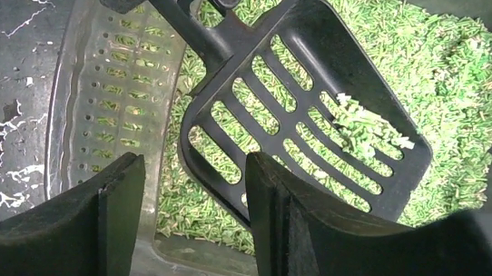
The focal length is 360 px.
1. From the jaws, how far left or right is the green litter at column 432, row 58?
right: 20.5 cm
